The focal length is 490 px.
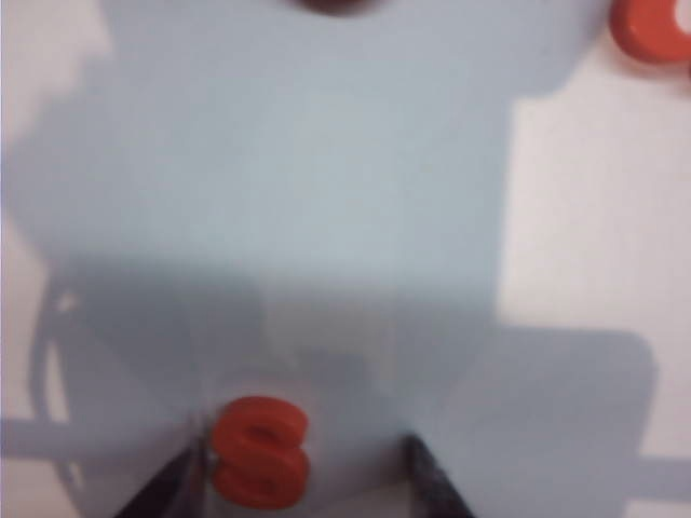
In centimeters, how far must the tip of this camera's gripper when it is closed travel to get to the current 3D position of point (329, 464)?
0.9

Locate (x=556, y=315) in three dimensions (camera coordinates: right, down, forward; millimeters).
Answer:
(37, 11, 89)

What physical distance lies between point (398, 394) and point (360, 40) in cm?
6.4

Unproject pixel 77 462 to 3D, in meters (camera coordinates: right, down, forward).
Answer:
(-0.059, 0.044, 0.106)

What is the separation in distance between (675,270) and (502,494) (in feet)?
0.180

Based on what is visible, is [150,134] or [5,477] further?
[5,477]

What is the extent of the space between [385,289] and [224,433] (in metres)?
0.043

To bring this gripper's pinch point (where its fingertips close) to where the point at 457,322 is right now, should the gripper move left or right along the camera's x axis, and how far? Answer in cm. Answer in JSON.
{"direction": "right", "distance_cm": 2.8}

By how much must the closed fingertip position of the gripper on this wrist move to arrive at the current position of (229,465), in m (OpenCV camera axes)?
(-0.016, 0.005, 0.005)

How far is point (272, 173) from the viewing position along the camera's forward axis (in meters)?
0.085

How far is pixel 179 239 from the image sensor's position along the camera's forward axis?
0.294 ft

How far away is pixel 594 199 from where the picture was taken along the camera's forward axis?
0.272 feet

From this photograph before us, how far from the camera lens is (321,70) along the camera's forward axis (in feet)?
0.262

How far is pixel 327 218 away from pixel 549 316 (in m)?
0.044

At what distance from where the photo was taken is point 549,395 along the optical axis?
3.68 inches

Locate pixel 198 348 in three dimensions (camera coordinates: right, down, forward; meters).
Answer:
(-0.030, 0.018, 0.096)

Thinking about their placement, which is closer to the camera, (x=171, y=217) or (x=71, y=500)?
(x=171, y=217)

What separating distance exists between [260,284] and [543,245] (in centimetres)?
5.1

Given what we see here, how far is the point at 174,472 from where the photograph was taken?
0.083 m

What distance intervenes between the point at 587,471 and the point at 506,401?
0.023 m

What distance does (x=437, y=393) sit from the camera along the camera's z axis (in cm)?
9.5

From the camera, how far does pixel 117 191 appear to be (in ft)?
0.288

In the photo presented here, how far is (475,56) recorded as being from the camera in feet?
0.255

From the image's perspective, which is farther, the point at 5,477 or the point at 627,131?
the point at 5,477
